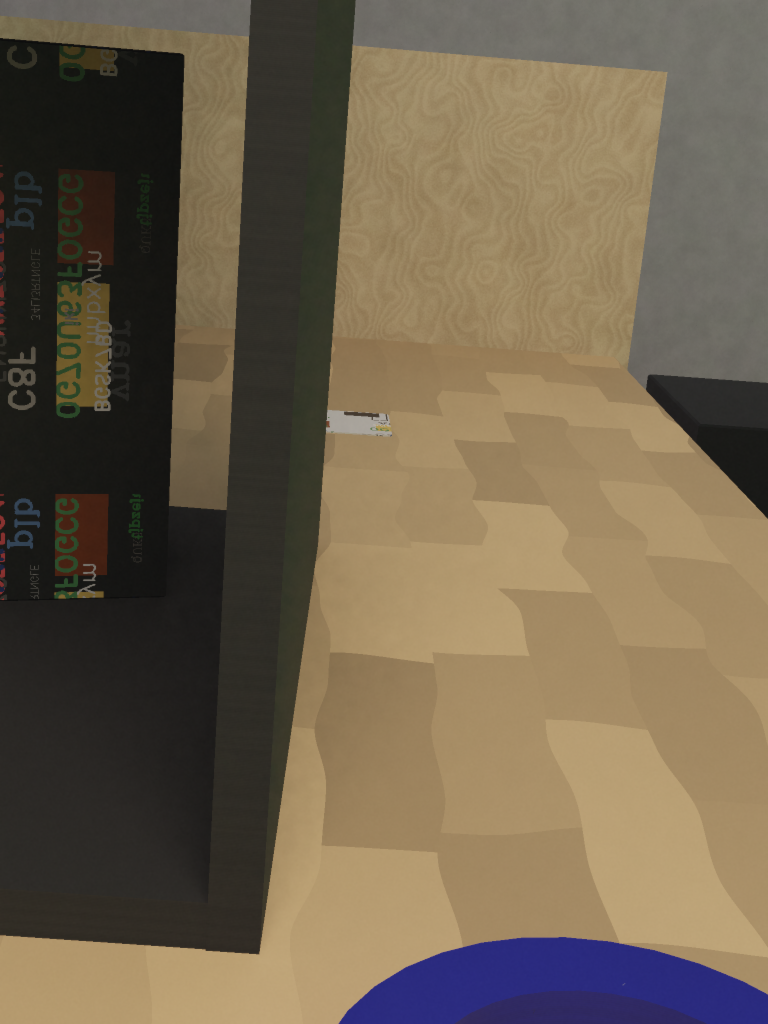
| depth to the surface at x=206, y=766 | 39.4 centimeters |
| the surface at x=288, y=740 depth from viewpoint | 42.7 centimeters |
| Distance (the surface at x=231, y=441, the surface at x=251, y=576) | 3.1 centimeters |
